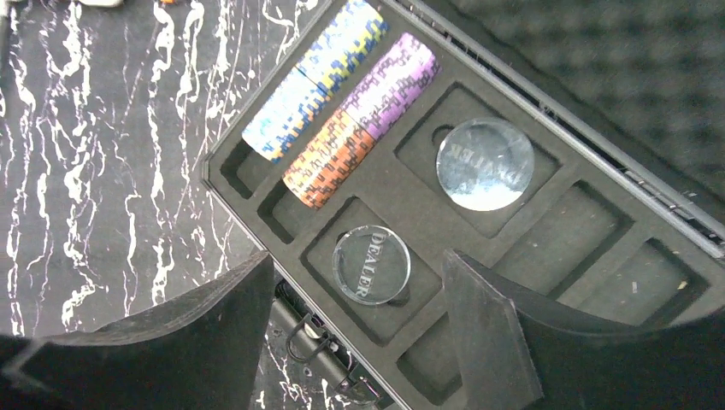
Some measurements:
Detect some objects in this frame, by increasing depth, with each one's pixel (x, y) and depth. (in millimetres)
purple poker chip: [403, 73], 248 mm
clear dealer button: [486, 164], 250 mm
orange poker chip: [341, 145], 258 mm
clear dealer button: [371, 264], 274 mm

